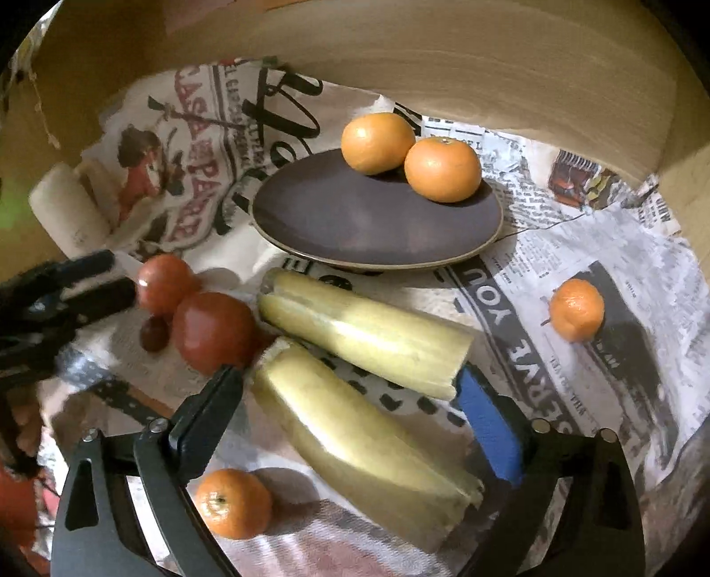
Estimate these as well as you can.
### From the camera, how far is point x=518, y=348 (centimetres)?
Approx. 13.6 cm

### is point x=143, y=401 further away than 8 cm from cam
Yes

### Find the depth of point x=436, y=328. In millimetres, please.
Approx. 114 mm

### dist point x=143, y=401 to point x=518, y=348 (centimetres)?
Approx. 23.1 cm

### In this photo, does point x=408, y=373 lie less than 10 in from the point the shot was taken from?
Yes

